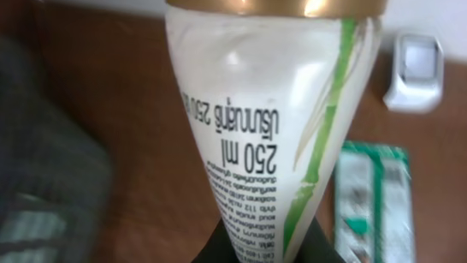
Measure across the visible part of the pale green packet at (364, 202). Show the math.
Actual span ≈ 13.4 cm
Edges: (335, 202), (410, 202)
Span in pixels = 410 - 335 = 75 px
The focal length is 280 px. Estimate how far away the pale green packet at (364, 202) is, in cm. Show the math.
Depth = focal length × actual span / span in pixels = 280 × 13.4 / 75 = 50.0 cm
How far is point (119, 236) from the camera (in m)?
0.443
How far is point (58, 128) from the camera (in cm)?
47.8
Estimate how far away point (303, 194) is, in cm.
6.4
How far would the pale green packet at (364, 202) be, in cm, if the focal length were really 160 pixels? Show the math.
Depth = focal length × actual span / span in pixels = 160 × 13.4 / 75 = 28.6 cm
